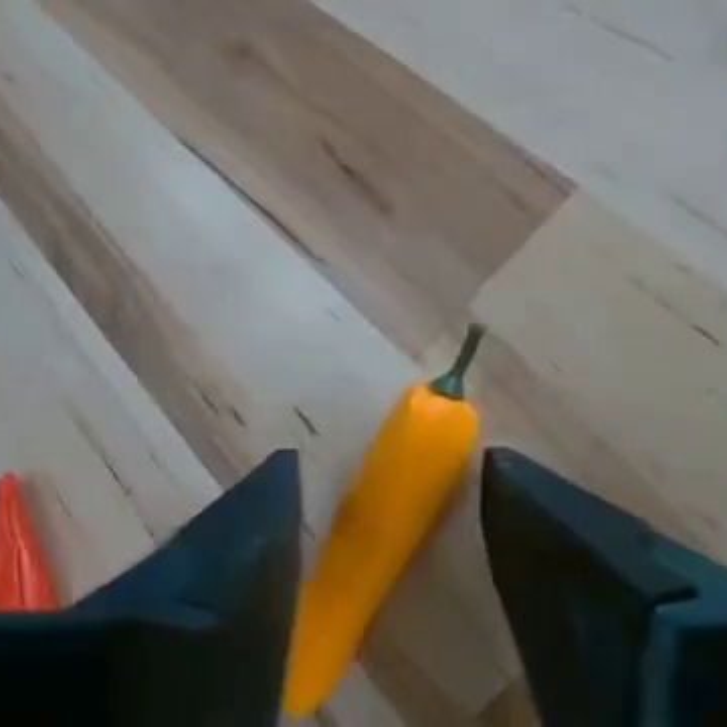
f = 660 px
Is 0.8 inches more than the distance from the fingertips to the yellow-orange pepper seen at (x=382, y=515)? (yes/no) Yes.
